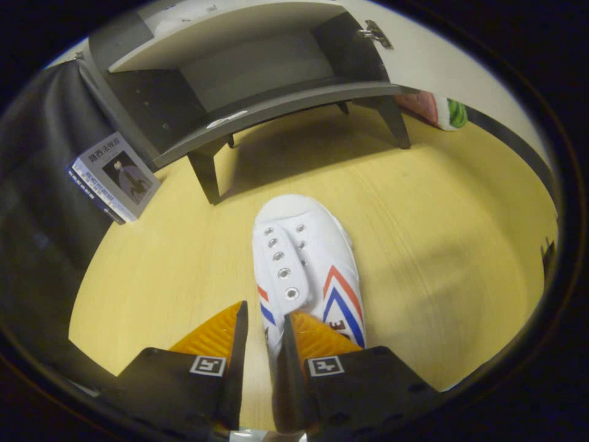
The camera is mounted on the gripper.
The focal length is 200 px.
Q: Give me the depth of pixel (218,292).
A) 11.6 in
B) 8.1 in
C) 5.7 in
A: B
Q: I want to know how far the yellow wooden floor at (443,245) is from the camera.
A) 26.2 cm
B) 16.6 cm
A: B
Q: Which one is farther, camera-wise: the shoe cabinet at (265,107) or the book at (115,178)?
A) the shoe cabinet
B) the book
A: B
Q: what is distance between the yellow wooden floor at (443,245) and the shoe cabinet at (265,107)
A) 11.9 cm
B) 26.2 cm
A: B
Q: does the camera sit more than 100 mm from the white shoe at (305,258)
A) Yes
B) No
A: A
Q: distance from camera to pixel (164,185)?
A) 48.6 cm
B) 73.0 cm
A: A
